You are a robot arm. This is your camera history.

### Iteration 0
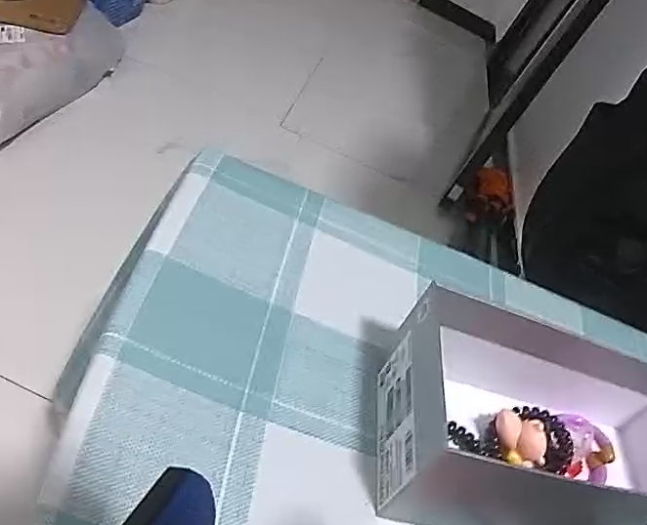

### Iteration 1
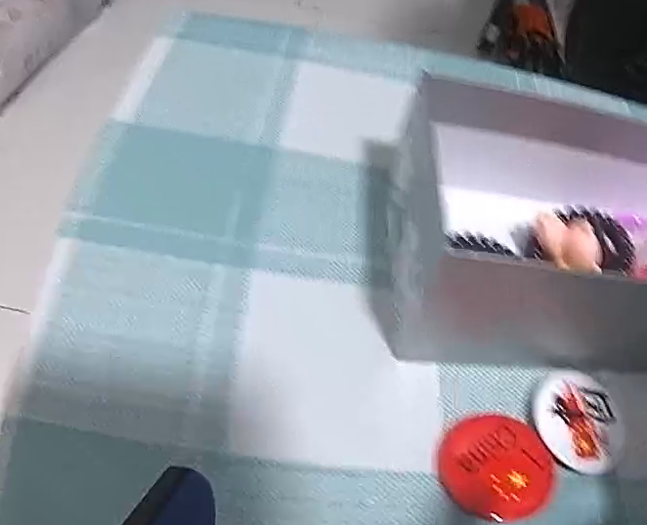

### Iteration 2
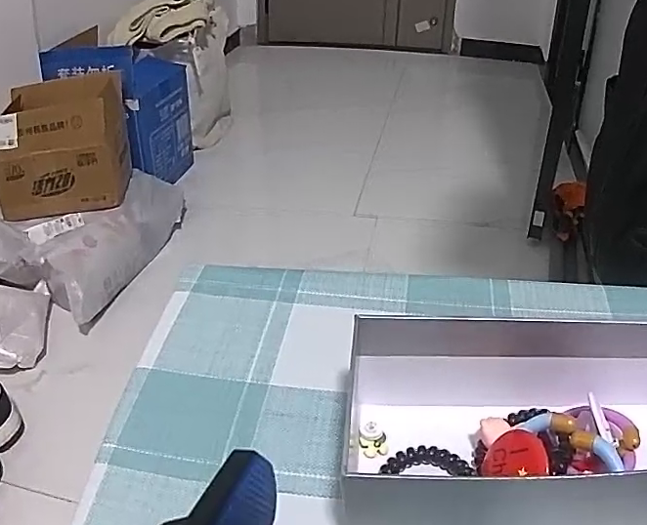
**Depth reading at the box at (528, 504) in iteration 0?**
Close to 23.6 centimeters.

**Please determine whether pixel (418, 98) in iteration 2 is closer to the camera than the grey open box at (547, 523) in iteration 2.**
No

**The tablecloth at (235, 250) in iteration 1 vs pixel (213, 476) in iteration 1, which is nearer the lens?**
Pixel (213, 476) in iteration 1 is nearer the lens.

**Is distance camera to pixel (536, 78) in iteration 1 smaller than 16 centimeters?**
No

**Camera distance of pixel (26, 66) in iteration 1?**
Roughly 87.1 centimeters.

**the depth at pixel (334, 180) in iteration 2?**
Around 147.1 centimeters.

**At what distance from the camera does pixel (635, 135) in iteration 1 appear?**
It's about 24.5 centimeters away.

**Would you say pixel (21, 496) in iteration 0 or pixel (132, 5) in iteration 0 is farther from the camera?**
I think pixel (132, 5) in iteration 0.

